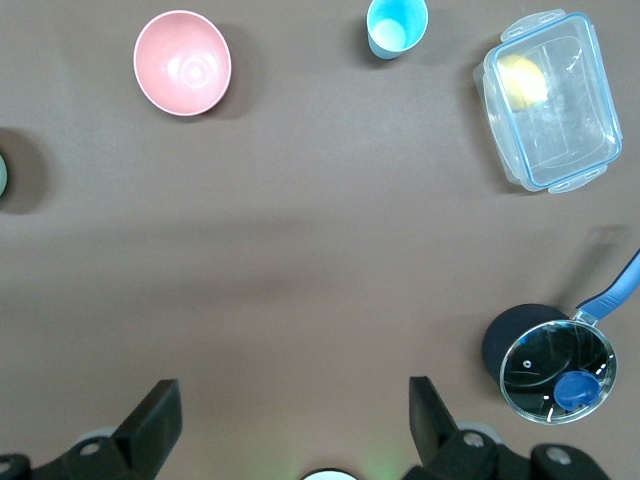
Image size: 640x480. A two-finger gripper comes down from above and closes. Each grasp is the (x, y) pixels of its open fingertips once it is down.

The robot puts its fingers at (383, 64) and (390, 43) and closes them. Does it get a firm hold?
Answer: Yes

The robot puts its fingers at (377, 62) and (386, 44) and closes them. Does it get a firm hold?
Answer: Yes

